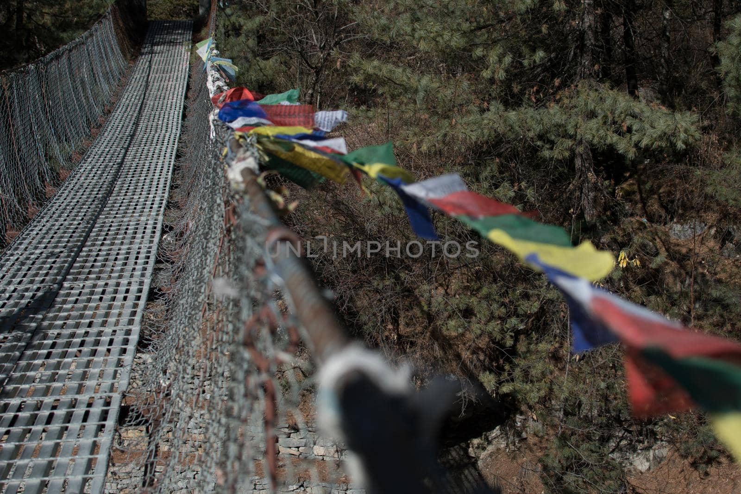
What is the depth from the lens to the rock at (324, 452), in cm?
620.3
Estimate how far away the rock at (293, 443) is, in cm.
623.8
